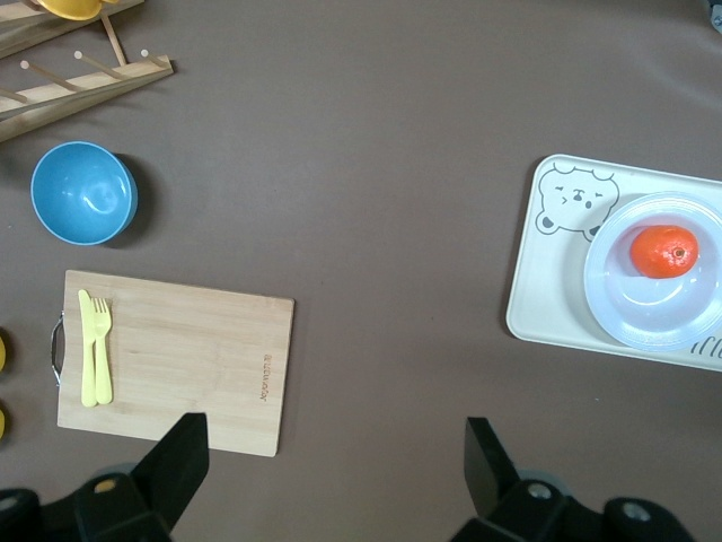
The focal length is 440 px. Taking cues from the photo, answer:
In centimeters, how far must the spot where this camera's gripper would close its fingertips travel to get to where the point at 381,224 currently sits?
48.3

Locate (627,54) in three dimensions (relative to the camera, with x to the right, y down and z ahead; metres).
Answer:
(0.365, -0.306, 0.600)

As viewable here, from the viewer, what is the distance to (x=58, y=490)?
2.202 feet

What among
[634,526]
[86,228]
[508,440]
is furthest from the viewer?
[508,440]

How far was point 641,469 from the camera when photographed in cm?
65.8

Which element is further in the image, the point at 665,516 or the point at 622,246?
the point at 622,246

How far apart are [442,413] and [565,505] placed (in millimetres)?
578

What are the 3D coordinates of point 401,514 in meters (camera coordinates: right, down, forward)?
(0.056, 0.368, 0.672)

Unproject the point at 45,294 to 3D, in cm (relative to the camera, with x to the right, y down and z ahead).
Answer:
(-47.1, 2.7, 64.1)

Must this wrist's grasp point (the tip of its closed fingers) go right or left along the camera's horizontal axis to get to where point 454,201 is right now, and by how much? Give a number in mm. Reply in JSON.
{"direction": "right", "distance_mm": 138}

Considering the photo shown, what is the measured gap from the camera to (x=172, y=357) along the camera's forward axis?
636 millimetres

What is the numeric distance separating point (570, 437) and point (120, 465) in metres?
0.688

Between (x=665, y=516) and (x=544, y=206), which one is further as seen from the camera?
(x=544, y=206)

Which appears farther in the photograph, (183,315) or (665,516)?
(183,315)

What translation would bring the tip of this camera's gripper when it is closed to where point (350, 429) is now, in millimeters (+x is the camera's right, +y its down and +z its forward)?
(-11, 169, 494)

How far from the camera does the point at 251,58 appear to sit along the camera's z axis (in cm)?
60.4

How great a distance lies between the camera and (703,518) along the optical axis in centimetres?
66.4

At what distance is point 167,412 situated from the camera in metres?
0.646

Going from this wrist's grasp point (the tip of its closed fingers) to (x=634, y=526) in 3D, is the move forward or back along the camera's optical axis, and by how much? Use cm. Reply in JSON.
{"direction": "back", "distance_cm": 7.2}

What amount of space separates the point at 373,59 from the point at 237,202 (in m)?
0.277

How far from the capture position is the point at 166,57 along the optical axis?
592mm

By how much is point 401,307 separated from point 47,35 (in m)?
0.617

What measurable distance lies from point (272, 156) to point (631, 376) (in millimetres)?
616

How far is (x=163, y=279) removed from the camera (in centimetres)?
63.7

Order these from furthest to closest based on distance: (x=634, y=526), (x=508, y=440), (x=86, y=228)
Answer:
(x=508, y=440), (x=86, y=228), (x=634, y=526)

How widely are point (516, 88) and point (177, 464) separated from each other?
2.076 feet

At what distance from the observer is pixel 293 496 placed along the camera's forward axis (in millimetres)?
670
